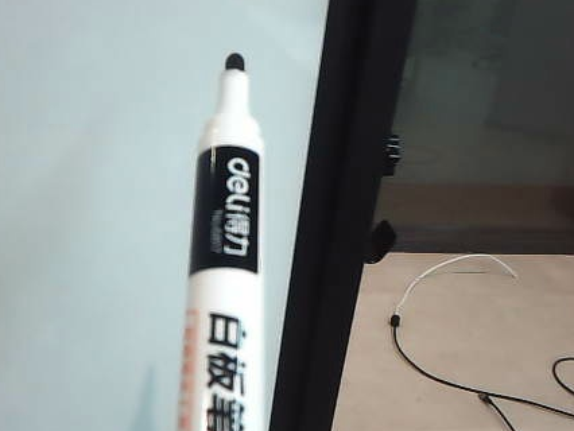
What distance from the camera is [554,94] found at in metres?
2.18

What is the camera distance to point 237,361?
94mm

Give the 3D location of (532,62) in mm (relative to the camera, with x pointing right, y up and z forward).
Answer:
(817, 506, 2103)

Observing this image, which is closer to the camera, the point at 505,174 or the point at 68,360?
the point at 68,360

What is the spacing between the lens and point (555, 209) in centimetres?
239.9

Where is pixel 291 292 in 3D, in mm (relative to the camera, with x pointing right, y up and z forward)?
(3, -44, 344)

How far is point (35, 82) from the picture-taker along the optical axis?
277 millimetres

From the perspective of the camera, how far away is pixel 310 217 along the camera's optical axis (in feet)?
1.06

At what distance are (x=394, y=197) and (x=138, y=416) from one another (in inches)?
75.82

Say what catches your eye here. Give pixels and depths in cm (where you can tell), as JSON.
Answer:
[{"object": "cable", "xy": [489, 399]}, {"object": "pen", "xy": [221, 336], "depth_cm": 9.6}, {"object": "whiteboard", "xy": [37, 200], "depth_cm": 29.9}]

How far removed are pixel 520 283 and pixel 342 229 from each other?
83.76 inches

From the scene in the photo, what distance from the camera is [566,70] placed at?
214.2 centimetres

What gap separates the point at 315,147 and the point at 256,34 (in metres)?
0.06

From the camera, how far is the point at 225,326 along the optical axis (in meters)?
0.10

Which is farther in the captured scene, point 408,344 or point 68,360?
point 408,344

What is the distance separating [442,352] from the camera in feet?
5.81

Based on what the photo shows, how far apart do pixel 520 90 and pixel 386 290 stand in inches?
32.26

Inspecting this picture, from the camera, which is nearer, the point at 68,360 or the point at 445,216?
the point at 68,360
